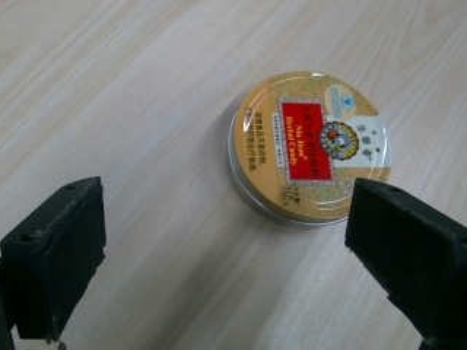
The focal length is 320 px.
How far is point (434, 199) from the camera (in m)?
0.16
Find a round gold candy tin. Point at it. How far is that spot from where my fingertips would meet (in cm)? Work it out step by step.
Where the fingertips would meet: pixel (225, 196), depth ≈ 11.4 cm
Round gold candy tin: pixel (308, 143), depth ≈ 13.6 cm
Forward = object depth - fingertip depth = 13.6 - 11.4 = 2.2 cm
Right of the fingertips ≈ 3.8 cm
Down from the fingertips ≈ -2.1 cm
Straight-line distance = √(forward² + right² + down²) = √(2.2² + 3.8² + (-2.1)²) = 4.9 cm
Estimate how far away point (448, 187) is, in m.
0.16
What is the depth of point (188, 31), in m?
0.18
